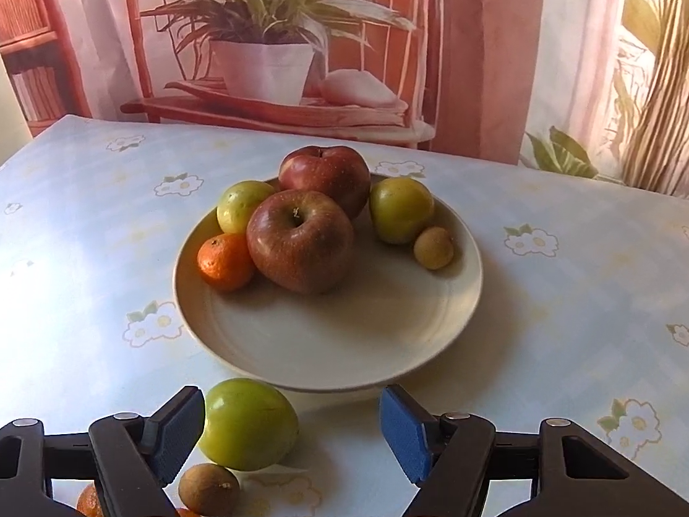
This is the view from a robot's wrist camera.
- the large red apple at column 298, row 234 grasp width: 6.6 cm
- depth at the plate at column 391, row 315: 28.1 cm
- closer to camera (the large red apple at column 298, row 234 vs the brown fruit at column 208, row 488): the brown fruit
